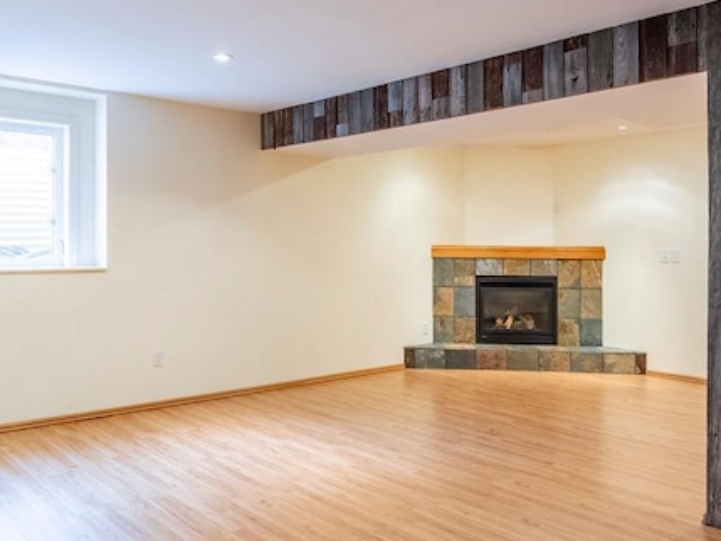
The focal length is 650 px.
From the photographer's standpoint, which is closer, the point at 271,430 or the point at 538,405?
the point at 271,430

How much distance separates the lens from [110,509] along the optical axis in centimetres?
306

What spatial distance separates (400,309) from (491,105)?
3419 mm

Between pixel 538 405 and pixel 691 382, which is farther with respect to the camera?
pixel 691 382

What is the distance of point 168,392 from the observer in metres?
5.20

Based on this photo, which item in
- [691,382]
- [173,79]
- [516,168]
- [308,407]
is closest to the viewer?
[173,79]

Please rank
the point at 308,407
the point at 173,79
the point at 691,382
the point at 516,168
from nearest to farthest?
1. the point at 173,79
2. the point at 308,407
3. the point at 691,382
4. the point at 516,168

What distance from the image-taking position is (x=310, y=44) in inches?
145

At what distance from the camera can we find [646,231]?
6880mm

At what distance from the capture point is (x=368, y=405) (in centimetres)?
537

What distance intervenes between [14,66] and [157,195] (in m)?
1.43

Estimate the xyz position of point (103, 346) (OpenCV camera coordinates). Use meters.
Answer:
(-1.98, 0.59, 4.84)

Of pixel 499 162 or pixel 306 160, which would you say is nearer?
pixel 306 160

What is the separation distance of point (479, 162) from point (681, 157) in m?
2.05

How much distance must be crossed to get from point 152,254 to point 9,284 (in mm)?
1104

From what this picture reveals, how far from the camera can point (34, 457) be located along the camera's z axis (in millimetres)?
3792

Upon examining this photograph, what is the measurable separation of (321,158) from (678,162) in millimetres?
3482

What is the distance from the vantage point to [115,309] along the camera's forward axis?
4899 millimetres

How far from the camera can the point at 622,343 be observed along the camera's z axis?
7.04 meters

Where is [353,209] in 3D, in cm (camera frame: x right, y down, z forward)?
(-8, -63, 665)

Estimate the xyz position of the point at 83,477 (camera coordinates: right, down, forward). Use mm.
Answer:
(-1538, 1151, 3475)

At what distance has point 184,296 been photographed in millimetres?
5305

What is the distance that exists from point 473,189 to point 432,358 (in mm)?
2085
